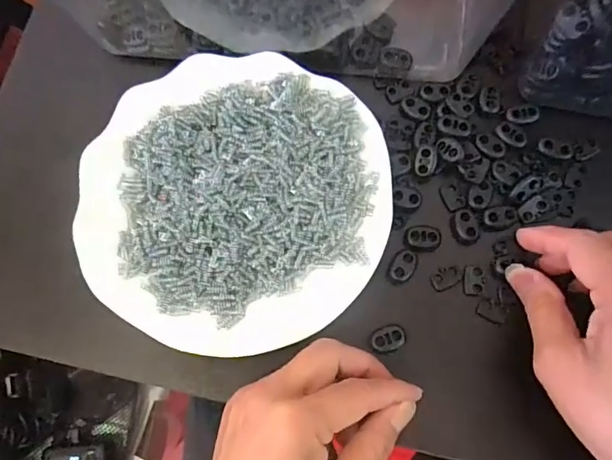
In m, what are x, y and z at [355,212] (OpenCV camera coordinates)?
(0.029, -0.010, 0.288)

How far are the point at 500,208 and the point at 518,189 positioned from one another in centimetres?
1.6

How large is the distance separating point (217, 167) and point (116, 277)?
0.287 ft

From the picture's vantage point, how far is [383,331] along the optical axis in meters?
0.287

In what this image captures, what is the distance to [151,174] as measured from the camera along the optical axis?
29.9 cm

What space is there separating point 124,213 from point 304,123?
4.83 inches

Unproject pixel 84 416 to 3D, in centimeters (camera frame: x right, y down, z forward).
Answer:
(-24.9, 21.0, 54.6)

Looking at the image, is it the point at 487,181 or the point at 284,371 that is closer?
the point at 284,371

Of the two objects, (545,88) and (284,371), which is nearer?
(284,371)

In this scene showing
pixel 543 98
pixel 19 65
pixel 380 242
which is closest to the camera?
pixel 380 242

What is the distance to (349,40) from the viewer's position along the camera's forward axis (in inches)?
12.95

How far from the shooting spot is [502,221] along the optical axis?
30.2cm

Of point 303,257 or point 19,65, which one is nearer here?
point 303,257

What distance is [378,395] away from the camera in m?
0.247

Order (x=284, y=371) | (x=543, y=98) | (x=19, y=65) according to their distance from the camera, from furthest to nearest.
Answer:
(x=19, y=65) > (x=543, y=98) > (x=284, y=371)

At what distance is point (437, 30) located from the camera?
33.8 centimetres

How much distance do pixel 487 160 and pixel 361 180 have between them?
0.274 feet

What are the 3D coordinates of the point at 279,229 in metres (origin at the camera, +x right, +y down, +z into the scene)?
(-0.016, 0.000, 0.292)

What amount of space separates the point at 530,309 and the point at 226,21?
0.256m

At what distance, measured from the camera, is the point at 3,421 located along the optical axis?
541 mm

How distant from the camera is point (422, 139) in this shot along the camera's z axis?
31.8cm

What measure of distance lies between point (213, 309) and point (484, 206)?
17.6 centimetres

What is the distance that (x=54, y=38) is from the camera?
0.371 meters
